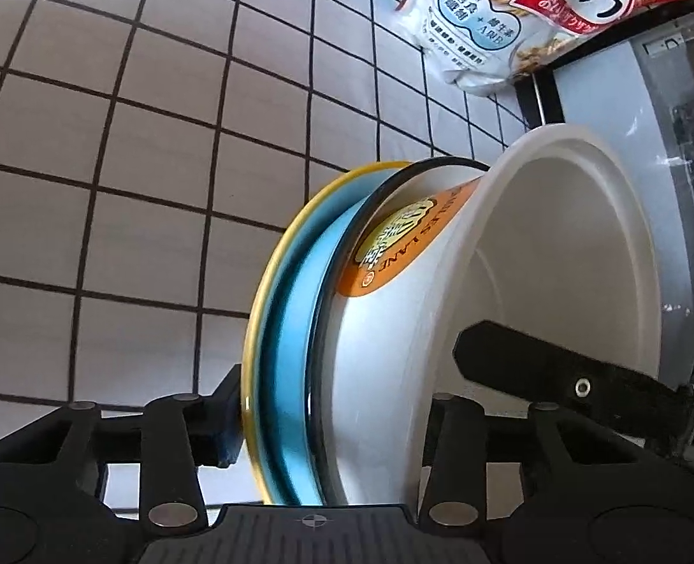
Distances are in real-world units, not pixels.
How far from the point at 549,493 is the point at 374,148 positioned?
0.217m

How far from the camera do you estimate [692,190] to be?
1.004 ft

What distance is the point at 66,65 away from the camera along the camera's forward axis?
0.147m

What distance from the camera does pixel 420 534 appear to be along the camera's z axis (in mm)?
60

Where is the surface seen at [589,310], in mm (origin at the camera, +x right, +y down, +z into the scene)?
(98, 12, 175)

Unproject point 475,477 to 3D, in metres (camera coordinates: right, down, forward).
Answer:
(0.022, 0.033, 0.073)

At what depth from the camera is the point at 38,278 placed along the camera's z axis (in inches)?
5.33

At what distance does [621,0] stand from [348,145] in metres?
0.247

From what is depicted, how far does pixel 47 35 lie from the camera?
0.466 feet

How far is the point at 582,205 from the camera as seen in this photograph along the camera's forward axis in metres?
0.159

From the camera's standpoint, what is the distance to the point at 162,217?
16.9 cm

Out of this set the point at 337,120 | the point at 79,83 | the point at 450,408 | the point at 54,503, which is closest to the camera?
the point at 54,503

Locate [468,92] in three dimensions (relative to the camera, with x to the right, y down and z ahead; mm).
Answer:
(95, -143, 336)

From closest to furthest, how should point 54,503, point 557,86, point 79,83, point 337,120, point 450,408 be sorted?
point 54,503 → point 450,408 → point 79,83 → point 337,120 → point 557,86

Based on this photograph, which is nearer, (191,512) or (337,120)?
(191,512)

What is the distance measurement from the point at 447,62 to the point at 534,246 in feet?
0.584

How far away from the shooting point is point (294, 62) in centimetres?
22.6

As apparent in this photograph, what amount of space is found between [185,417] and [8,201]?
105 mm

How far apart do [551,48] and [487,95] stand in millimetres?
77

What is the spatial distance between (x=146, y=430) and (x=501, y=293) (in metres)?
0.146

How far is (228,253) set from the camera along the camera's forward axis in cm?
18.6

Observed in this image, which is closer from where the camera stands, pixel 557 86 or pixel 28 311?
pixel 28 311
